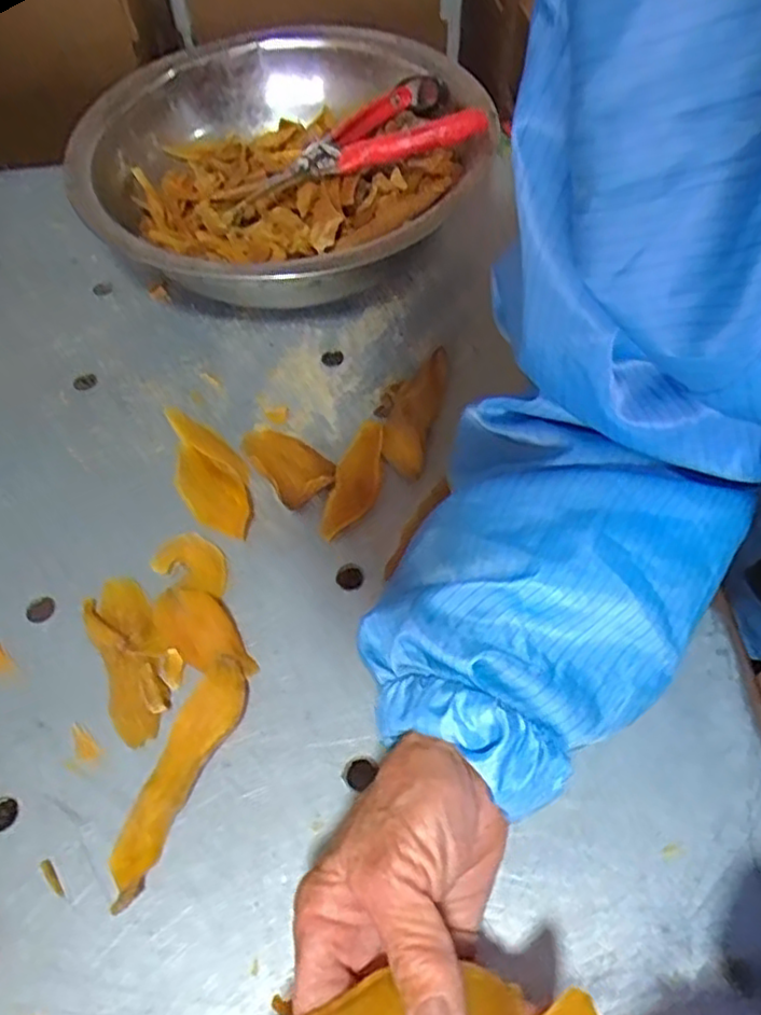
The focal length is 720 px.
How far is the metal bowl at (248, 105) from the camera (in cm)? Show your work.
Edges: (65, 193), (497, 135)
Actual span ≈ 32.1 cm
Span in pixels = √((497 − 65)² + (193 − 135)²) = 436 px
Distance = focal length × actual span / span in pixels = 720 × 32.1 / 436 = 53.0 cm
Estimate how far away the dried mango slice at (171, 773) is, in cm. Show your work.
Edges: (246, 677), (112, 907)
Actual span ≈ 12.6 cm
Span in pixels = √((246 − 112)² + (907 − 677)²) = 266 px
Distance = focal length × actual span / span in pixels = 720 × 12.6 / 266 = 34.1 cm
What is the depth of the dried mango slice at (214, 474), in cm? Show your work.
Edges: (167, 409), (244, 538)
Actual span ≈ 9.0 cm
Span in pixels = √((244 − 167)² + (538 − 409)²) = 150 px
Distance = focal length × actual span / span in pixels = 720 × 9.0 / 150 = 43.2 cm
